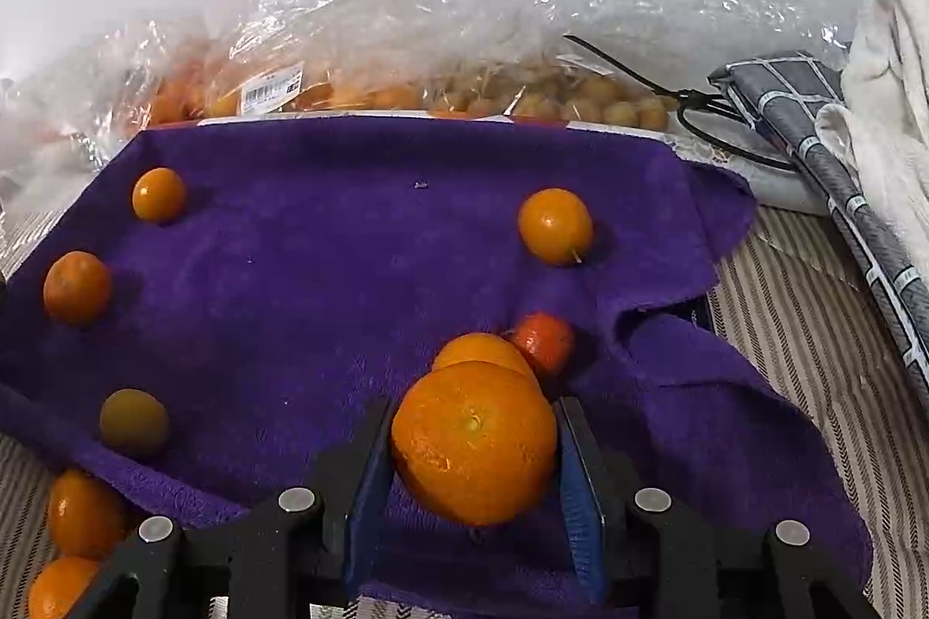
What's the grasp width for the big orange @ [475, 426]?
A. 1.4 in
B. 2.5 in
A
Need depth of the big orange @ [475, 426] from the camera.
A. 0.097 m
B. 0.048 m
A
